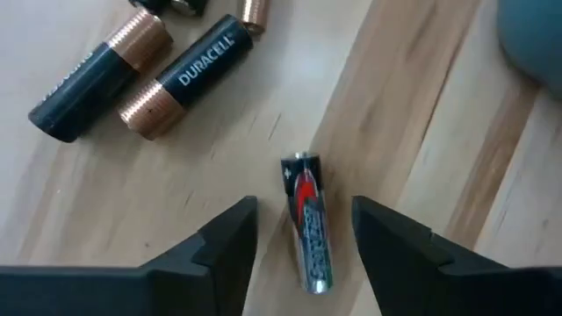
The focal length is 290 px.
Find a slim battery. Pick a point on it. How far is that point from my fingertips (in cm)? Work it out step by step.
Where the fingertips would meet: pixel (309, 210), depth ≈ 11.0 cm
Slim battery: pixel (307, 219), depth ≈ 8.6 cm
Forward = object depth − fingertip depth = 8.6 − 11.0 = -2.4 cm
Right of the fingertips ≈ -0.3 cm
Down from the fingertips ≈ -0.1 cm
Distance = √(forward² + right² + down²) = √((-2.4)² + (-0.3)² + (-0.1)²) = 2.4 cm
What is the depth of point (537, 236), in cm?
11.0
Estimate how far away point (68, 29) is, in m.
0.078
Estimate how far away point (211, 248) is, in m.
0.064
